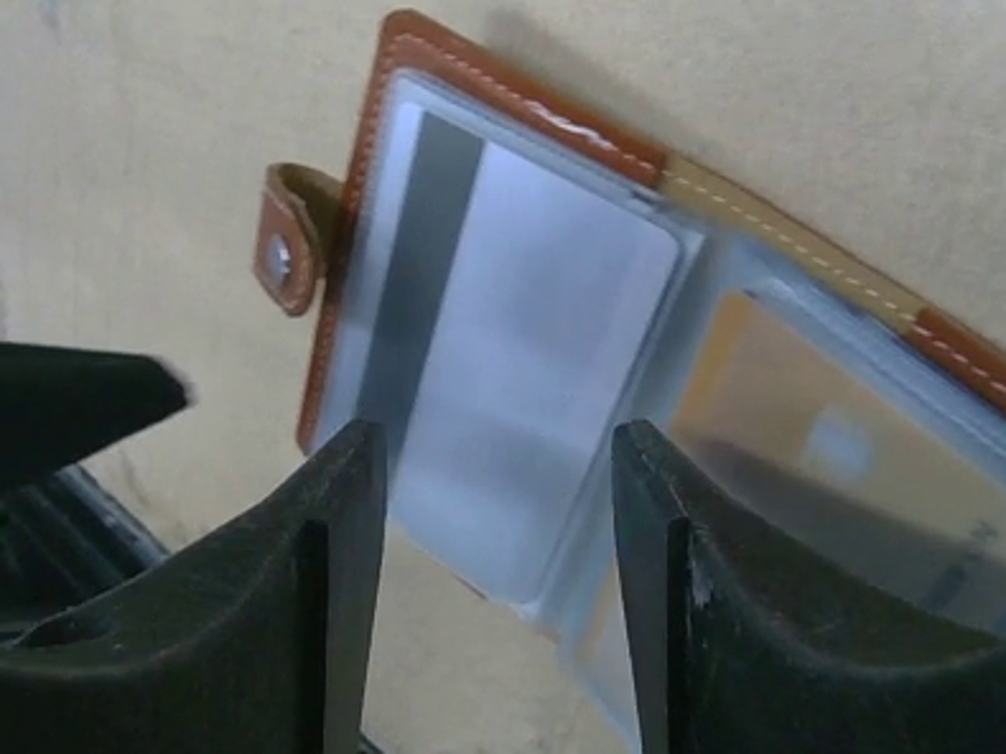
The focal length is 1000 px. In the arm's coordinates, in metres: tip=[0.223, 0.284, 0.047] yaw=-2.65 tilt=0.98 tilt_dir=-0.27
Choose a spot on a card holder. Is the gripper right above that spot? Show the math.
Card holder: pixel (536, 276)
Going straight down, the gripper lands at: (600, 404)
Offset right in the picture ≈ -0.012 m
Offset up in the picture ≈ 0.020 m
Picture right, in the arm's axes = (cos(yaw), sin(yaw)) = (cos(-2.65), sin(-2.65)) = (-0.882, -0.472)
Picture up, in the arm's axes = (-sin(yaw), cos(yaw)) = (0.472, -0.882)
Move = offset right × picture right + offset up × picture up = -0.012 × (-0.882, -0.472) + 0.020 × (0.472, -0.882) = (0.020, -0.012) m
Target = tip + move = (0.223, 0.284) + (0.020, -0.012) = (0.243, 0.272) m
Length of the move = √(0.020² + (-0.012)²) = 0.023 m
Lined up (within 0.02 m)? 0.023 ≥ 0.02, so no
